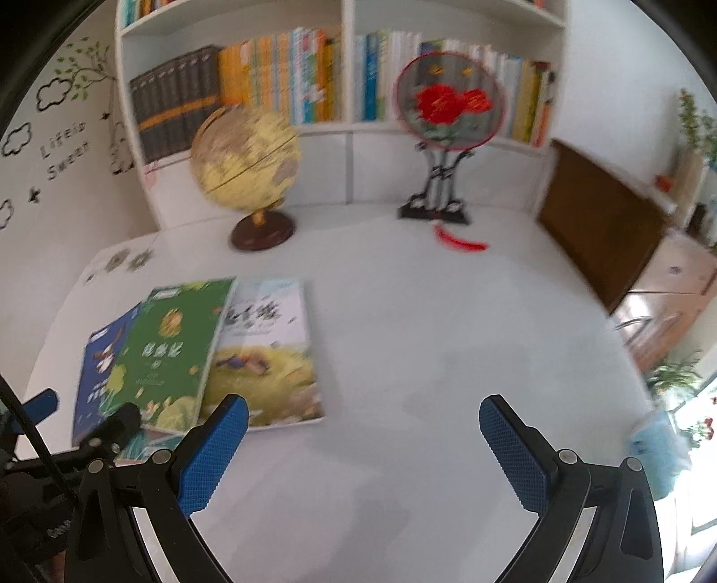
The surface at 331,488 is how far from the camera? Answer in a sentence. Along the camera's viewing axis, the surface at 331,488 is 23.5 cm out.
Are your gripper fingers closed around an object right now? No, your gripper fingers are open with nothing between them.
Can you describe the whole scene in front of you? You are facing a white table with a few illustrated books on the left, a globe, and a round fan with red flowers on a black stand. Behind the table is a white bookshelf filled with rows of books, and the wall on the left has cloud and plant decorations with lettering. On the right there is a wooden cabinet and some plants.
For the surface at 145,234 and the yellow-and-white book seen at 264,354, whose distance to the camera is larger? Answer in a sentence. Between the surface at 145,234 and the yellow-and-white book seen at 264,354, the one lying at greater depth is the surface at 145,234.
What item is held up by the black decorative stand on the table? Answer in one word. Fan
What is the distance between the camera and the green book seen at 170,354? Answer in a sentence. The z-distance from the camera to the green book seen at 170,354 is 27.6 cm.
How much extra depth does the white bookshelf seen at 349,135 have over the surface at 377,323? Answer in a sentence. The range offset of the white bookshelf seen at 349,135 beyond the surface at 377,323 is 10.1 cm.
